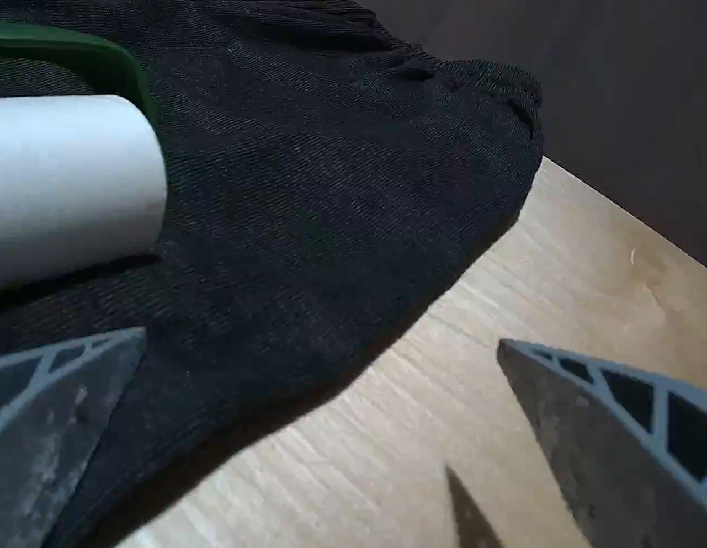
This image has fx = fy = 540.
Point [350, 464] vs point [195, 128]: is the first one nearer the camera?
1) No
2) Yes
2
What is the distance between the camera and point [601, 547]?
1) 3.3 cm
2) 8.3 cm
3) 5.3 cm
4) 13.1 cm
2
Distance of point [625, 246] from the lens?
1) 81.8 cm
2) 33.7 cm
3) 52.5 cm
2
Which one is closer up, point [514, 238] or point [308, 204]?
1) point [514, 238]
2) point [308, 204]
2
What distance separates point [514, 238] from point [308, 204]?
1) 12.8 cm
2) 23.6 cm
1
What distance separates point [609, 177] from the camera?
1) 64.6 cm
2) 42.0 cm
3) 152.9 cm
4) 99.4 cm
4
